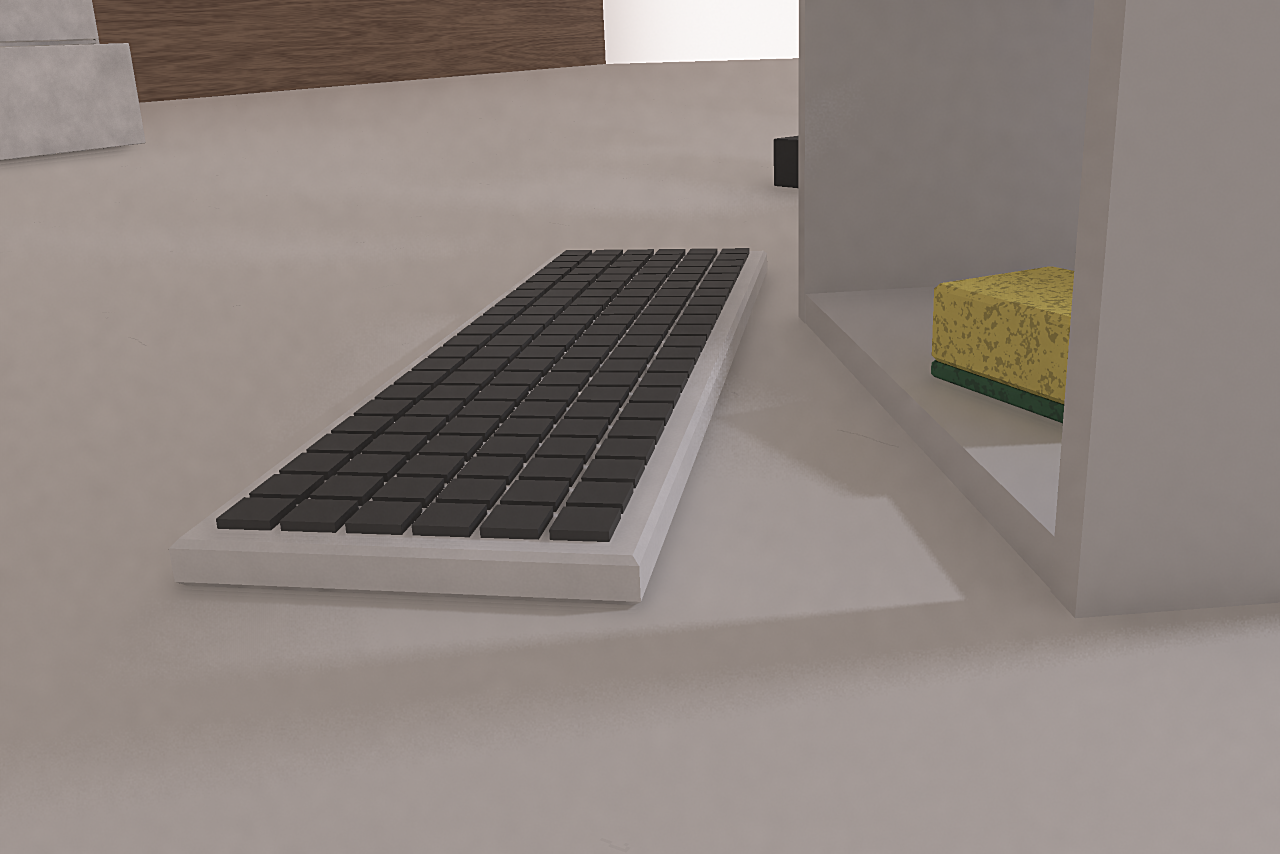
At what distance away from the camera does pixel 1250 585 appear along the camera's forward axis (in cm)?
28.8

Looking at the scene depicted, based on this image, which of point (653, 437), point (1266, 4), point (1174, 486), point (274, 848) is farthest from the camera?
point (653, 437)

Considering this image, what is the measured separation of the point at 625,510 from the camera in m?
0.327

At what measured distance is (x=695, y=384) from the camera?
44.1cm

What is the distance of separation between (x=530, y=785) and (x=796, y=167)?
2.956 feet

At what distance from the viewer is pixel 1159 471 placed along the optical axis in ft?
0.906

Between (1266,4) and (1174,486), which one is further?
(1174,486)

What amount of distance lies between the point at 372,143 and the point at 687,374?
144.5 cm

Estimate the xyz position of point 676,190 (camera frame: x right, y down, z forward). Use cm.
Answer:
(3.4, -21.9, 109.2)

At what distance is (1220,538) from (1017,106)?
0.330 m

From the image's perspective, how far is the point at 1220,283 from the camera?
263 mm

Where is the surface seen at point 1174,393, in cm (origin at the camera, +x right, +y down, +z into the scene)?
(12.2, -0.8, 27.0)

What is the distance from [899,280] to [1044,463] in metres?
0.248

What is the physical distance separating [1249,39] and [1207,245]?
0.142 feet

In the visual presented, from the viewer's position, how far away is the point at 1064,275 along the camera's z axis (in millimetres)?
428

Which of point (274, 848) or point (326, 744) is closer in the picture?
point (274, 848)

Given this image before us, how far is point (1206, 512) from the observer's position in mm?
280

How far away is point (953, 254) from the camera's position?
1.896 feet

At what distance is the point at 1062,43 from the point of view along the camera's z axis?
21.66 inches

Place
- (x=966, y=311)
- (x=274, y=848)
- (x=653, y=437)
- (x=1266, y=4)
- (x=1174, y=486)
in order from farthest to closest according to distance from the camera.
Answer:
1. (x=966, y=311)
2. (x=653, y=437)
3. (x=1174, y=486)
4. (x=1266, y=4)
5. (x=274, y=848)

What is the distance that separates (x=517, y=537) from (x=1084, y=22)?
400 mm

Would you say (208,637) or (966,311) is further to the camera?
(966,311)

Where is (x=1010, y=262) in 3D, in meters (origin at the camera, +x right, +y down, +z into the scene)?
(0.183, -0.081, 0.581)
